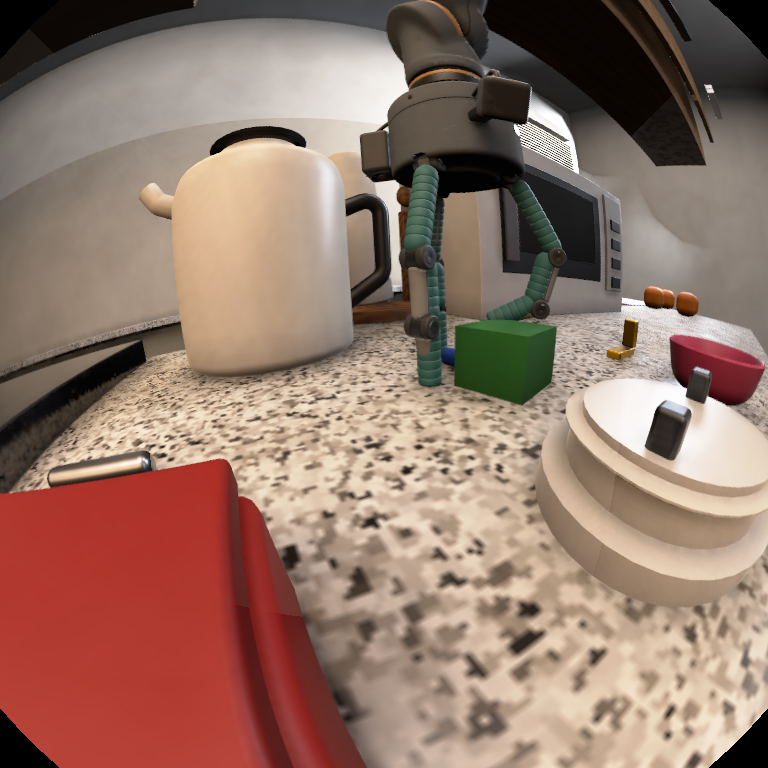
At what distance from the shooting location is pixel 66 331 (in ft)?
3.087

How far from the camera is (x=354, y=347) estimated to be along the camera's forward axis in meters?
0.322

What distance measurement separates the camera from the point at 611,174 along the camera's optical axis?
1.819 m

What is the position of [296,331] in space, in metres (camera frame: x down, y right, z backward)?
(-0.043, -0.072, -0.241)

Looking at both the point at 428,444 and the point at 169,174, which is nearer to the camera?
the point at 428,444

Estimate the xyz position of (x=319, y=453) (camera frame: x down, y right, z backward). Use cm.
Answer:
(3.0, -2.8, -12.8)

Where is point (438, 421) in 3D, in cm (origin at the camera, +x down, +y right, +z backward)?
(1.9, 2.8, -15.1)

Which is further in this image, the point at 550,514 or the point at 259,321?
the point at 259,321

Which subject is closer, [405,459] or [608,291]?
[405,459]

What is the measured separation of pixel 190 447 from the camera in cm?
13.3

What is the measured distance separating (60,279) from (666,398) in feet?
6.618

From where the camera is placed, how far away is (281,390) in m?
0.207

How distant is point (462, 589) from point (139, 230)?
173.6cm

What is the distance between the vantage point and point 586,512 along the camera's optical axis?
0.064m

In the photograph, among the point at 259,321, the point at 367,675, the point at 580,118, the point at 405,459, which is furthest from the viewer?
the point at 580,118

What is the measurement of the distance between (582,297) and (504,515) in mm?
689

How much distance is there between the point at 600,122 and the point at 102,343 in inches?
170.93

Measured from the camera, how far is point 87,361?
234 millimetres

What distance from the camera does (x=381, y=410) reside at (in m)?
0.168

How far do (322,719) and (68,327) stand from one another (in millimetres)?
1912

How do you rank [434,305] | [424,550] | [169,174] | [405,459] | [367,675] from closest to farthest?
[367,675] < [424,550] < [405,459] < [434,305] < [169,174]

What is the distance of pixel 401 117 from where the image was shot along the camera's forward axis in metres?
0.147

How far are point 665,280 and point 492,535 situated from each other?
3.071 meters
